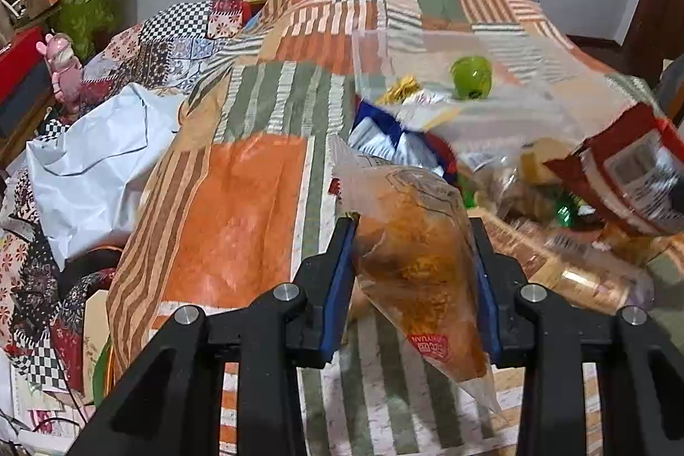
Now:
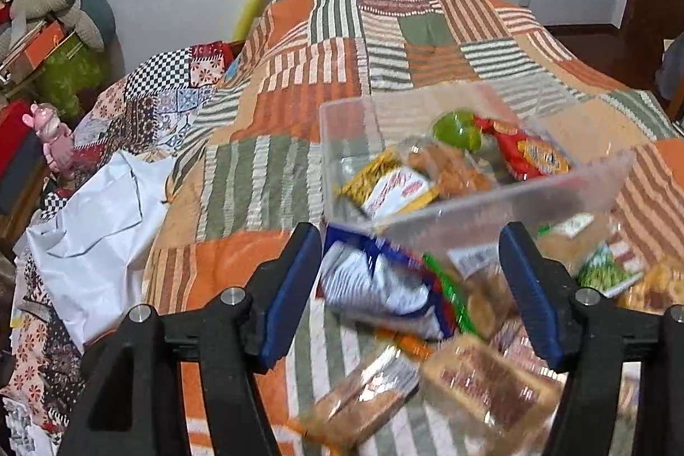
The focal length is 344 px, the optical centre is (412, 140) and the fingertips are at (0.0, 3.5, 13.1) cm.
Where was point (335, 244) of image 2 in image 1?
[364, 120]
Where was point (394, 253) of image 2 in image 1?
[416, 134]
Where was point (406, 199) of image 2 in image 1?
[427, 114]
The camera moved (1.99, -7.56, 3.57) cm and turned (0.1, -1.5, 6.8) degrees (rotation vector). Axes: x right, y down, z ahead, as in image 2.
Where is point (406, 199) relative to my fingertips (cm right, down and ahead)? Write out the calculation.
In image 1: (427, 114)
Lens distortion: small
Corrected for the turn = (427, 114) rotated by (-0.1, 1.5, -6.8) degrees = (433, 112)
Shift in y = 112 − 199 = -87 px
Pixels from centre = 112 − 140 = -28 px
Depth = (focal length × move down − pixels from centre × move ahead) ÷ shift = (344 × (-7.56) − (-28) × 3.57) ÷ (-87) = (-2600.64 − (-99.96)) ÷ (-87) = -2500.68 ÷ (-87) = 28.7 cm
Right of the camera = (x − centre x) × depth ÷ focal length = (406 − 412) × 28.7 ÷ 344 = -0.5 cm
Down from the camera = (y − centre y) × depth ÷ focal length = (199 − 140) × 28.7 ÷ 344 = 4.9 cm
Offset = (right, down, depth) − fingertips = (-0.5, 4.9, 28.7) − (0.0, 3.5, 13.1) = (-0.5, 1.4, 15.6) cm
Between the fingers? no
